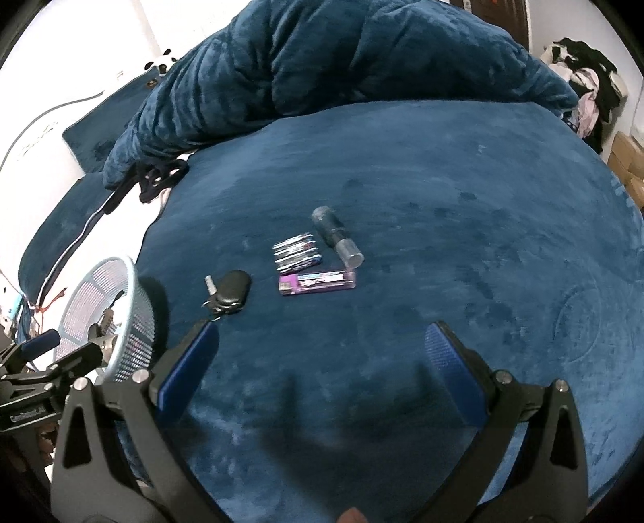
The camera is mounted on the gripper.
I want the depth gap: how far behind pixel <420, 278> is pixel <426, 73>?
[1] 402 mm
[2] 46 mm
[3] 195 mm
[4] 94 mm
3
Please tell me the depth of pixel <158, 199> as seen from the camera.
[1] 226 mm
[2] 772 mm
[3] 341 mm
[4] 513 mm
4
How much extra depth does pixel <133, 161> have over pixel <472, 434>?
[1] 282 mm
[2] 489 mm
2
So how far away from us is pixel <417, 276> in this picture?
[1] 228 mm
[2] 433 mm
1
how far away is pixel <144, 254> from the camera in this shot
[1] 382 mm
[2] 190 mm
1
